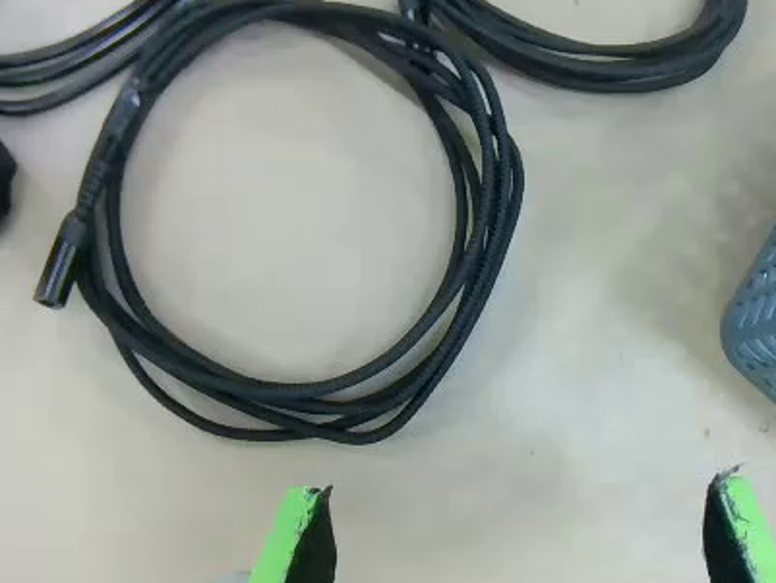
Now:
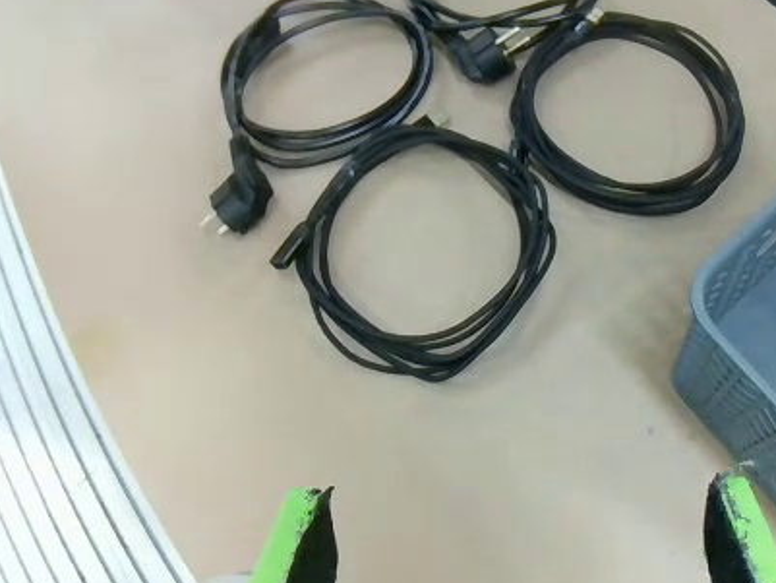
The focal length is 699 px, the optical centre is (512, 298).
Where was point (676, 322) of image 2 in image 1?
[712, 256]
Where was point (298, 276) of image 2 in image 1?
[88, 306]
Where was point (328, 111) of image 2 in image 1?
[84, 5]
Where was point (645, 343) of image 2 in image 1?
[678, 299]
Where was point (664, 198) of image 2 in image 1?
[660, 65]
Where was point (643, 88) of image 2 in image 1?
out of view
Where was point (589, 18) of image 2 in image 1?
out of view
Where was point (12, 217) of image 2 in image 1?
out of view
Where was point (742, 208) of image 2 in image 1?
[761, 67]
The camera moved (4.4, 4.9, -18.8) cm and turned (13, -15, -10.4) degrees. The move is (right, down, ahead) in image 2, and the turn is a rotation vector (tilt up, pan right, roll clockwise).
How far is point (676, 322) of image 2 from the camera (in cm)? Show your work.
Same point in image 1: (712, 256)
Lens distortion: small
Corrected for the turn = (712, 256) rotated by (-13, 15, 10.4) degrees = (927, 481)
Disparity in x = 927 - 676 = 251 px
Pixels from centre = 927 - 512 = 415 px
Depth = (focal length × move right - pixels from centre × move ahead) / disparity = (699 × 4.4 - 415 × (-18.8)) / 251 = (3075.6 - (-7802)) / 251 = 10877.6 / 251 = 43.3 cm
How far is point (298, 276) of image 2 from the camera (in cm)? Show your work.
Same point in image 1: (88, 306)
Lens distortion: too large to triangulate
Depth ≈ 44.0 cm
